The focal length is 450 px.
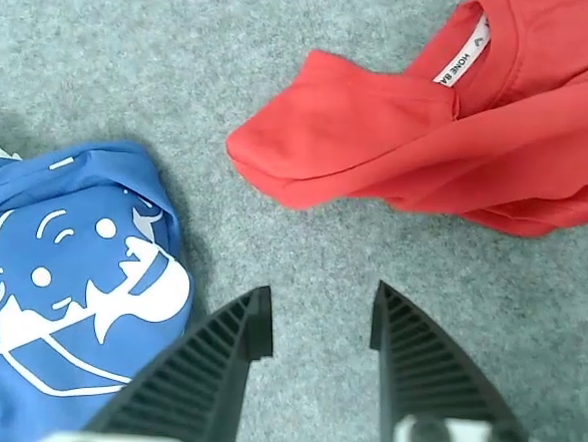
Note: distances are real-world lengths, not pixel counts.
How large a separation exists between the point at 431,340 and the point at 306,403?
19.5 cm

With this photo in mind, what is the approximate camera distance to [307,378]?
11.03 inches

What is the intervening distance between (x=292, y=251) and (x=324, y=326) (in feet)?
0.168

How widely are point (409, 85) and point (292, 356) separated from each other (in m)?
0.178

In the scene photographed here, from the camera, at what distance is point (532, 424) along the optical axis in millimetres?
254

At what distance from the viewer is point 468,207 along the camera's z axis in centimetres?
25.1

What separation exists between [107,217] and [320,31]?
0.592 ft

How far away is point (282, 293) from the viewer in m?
0.290

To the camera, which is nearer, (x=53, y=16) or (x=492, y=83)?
(x=492, y=83)

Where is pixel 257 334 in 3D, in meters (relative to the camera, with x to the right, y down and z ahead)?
(-0.010, 0.030, 0.121)

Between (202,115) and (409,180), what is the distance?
0.153 meters

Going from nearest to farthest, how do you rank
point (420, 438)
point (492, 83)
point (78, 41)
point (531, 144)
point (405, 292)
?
point (420, 438), point (531, 144), point (492, 83), point (405, 292), point (78, 41)

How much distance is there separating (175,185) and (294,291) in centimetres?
10.9

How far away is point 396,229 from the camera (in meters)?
0.281

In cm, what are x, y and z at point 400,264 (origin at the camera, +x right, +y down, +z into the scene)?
(6.6, 2.7, 27.8)

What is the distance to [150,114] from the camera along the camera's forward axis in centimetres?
32.1

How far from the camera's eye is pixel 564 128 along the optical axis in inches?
8.24

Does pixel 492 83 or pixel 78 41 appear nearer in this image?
pixel 492 83

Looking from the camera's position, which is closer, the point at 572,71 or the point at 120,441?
the point at 120,441

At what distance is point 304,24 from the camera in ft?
0.998

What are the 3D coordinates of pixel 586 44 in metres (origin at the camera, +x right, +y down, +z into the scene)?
(0.150, -0.090, 0.230)

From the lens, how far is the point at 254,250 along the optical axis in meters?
0.297

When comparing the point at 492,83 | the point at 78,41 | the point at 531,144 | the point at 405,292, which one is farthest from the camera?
the point at 78,41
